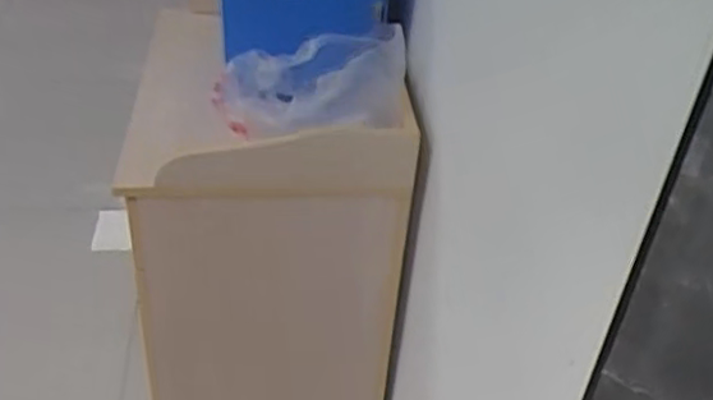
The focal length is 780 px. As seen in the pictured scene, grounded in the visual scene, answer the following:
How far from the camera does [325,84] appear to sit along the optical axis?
2.988 ft

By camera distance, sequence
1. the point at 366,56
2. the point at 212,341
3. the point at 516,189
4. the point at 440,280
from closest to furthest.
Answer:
the point at 366,56
the point at 516,189
the point at 440,280
the point at 212,341

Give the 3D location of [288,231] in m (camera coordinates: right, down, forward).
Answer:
(-0.094, 0.044, 1.063)

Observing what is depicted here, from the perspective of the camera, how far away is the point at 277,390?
4.492 ft

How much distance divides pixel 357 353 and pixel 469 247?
13.55 inches

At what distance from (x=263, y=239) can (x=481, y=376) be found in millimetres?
420

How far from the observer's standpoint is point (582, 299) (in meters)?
1.113

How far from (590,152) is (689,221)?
0.571 m

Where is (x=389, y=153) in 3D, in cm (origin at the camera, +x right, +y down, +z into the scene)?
(4.0, -5.7, 95.5)

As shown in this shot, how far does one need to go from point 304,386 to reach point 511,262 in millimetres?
485

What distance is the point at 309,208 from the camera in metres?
1.020

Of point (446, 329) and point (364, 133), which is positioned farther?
point (446, 329)

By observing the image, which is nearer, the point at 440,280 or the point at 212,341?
the point at 440,280

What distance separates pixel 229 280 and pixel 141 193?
0.856 feet

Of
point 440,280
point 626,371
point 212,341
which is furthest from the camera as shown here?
point 212,341

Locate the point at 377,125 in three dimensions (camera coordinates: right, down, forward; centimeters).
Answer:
(2.5, -8.9, 93.8)

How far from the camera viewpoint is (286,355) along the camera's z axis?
131.2 cm

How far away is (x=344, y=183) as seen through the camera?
96.6cm

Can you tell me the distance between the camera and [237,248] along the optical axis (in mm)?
1086

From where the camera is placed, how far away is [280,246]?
3.569 ft

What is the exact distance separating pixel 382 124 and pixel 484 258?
10.27 inches

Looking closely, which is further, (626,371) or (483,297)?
(483,297)

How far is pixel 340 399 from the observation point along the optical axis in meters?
1.378
